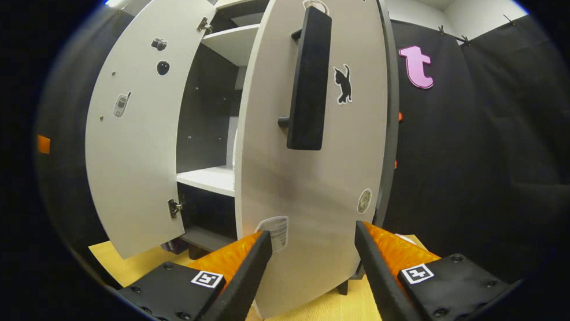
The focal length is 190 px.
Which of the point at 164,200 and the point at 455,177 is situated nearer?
the point at 164,200

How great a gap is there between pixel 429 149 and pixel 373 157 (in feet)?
2.220

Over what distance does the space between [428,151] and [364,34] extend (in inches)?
29.38

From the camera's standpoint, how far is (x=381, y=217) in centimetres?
31.3

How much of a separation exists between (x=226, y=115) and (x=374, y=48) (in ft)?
1.888

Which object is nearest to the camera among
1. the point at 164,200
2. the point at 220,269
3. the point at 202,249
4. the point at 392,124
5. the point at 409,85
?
the point at 220,269

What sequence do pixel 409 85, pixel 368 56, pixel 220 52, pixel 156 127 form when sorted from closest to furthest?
pixel 368 56
pixel 156 127
pixel 220 52
pixel 409 85

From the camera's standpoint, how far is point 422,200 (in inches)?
27.73

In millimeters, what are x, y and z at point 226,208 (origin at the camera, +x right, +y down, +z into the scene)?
(-248, 227, 720)

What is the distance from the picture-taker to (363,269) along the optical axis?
339mm

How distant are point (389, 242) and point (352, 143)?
16.7cm

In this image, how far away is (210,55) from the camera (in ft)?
1.553

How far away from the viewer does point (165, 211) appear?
1.307 ft

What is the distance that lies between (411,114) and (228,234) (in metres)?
0.940

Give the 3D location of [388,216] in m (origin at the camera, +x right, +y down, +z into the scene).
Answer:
(0.488, 0.319, 0.753)

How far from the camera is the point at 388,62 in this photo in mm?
279

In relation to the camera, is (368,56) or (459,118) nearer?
(368,56)

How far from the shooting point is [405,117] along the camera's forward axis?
0.702 meters

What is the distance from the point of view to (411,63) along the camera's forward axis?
658 millimetres

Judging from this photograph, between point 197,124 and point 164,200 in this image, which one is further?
point 197,124

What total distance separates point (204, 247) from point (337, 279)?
360 millimetres

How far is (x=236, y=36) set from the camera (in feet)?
1.315

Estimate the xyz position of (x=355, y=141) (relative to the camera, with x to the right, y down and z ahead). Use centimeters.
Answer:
(9.8, -3.0, 24.1)
